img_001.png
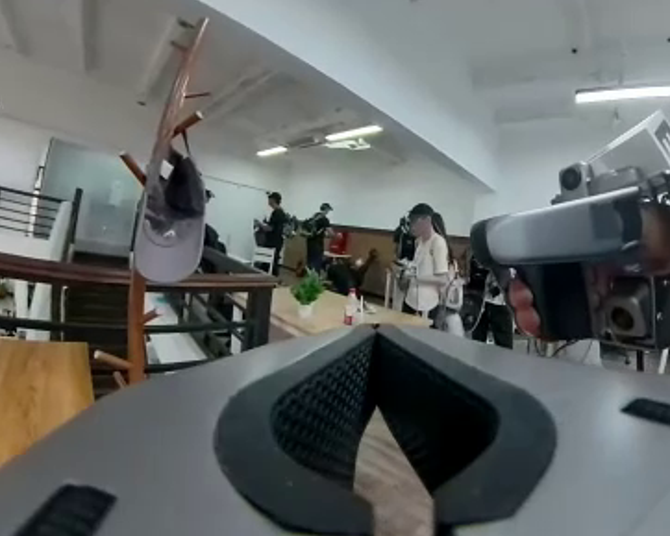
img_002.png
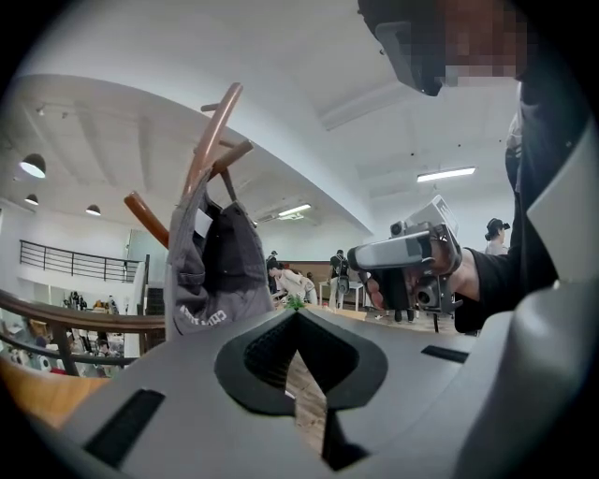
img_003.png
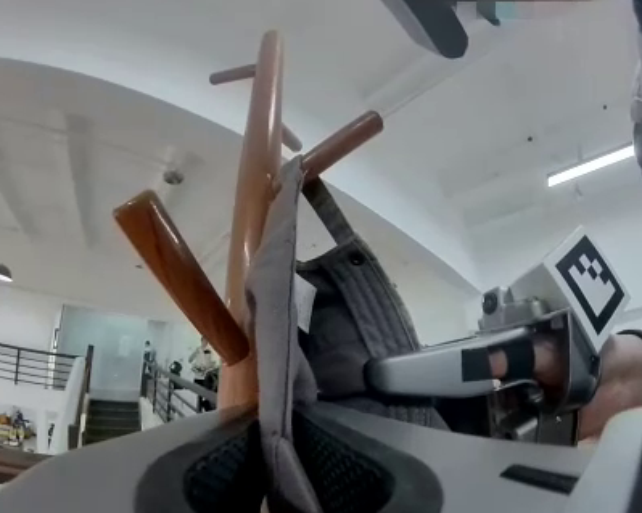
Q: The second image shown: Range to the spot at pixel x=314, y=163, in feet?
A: 5.2ft.
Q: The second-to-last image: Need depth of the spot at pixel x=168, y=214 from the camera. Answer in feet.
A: 12.3ft.
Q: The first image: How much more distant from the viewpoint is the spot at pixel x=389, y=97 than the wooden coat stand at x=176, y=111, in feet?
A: 4.1ft.
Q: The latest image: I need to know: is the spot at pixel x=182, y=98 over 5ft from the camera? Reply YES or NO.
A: NO.
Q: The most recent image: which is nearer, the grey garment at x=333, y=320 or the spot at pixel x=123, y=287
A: The grey garment at x=333, y=320.
